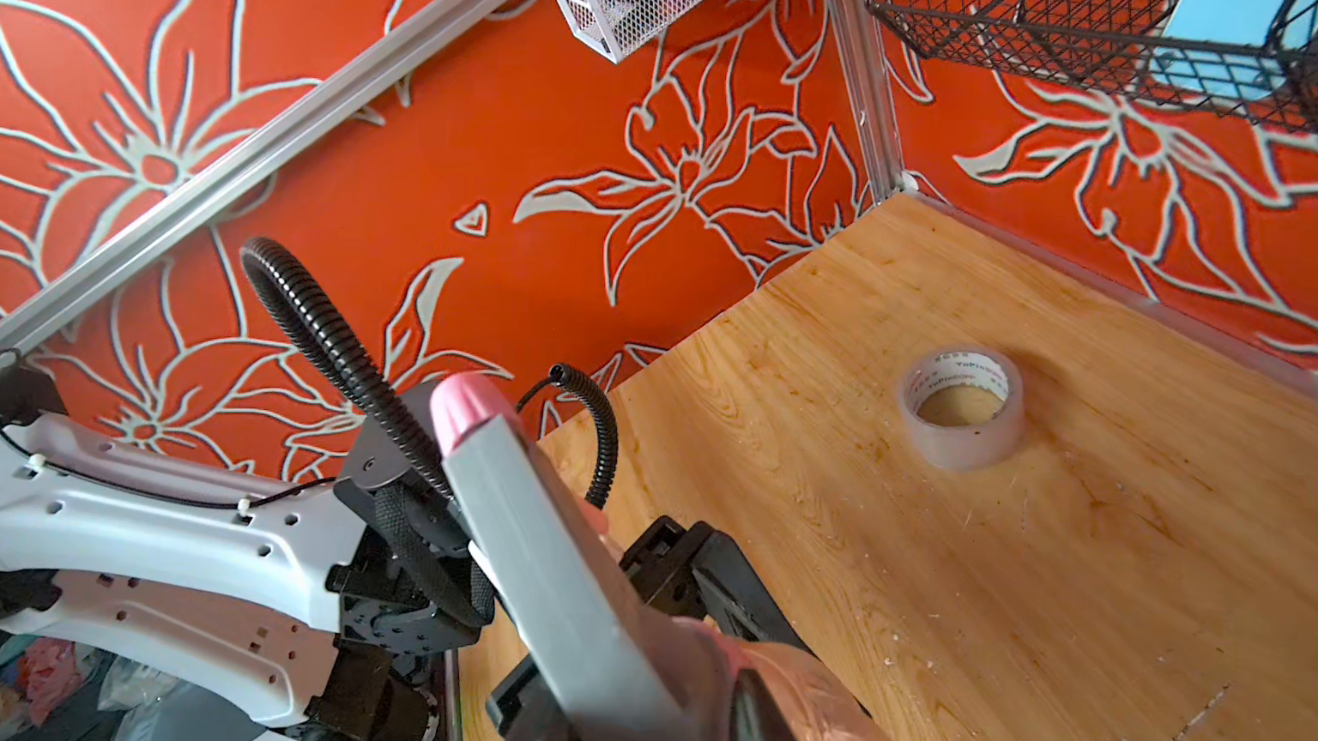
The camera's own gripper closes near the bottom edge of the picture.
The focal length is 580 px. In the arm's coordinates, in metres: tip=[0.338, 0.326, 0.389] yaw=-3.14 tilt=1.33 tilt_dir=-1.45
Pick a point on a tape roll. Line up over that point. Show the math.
Tape roll: at (972, 446)
Where the gripper would land: (652, 703)
Gap right in the image ≈ 0.129 m
Gap up in the image ≈ 0.276 m
Image right, in the arm's axes = (cos(yaw), sin(yaw)) = (cos(-3.14), sin(-3.14)) = (-1.000, -0.002)
Image up, in the arm's axes = (-sin(yaw), cos(yaw)) = (0.002, -1.000)
Move = gap right * image right + gap up * image up = 0.129 * (-1.000, -0.002) + 0.276 * (0.002, -1.000) = (-0.128, -0.276) m
New position = tip + move = (0.338, 0.326) + (-0.128, -0.276) = (0.210, 0.050) m
Distance to move = sqrt((-0.128)^2 + (-0.276)^2) = 0.304 m
Lined up before the move (within 0.02 m)? 0.304 >= 0.02, so no
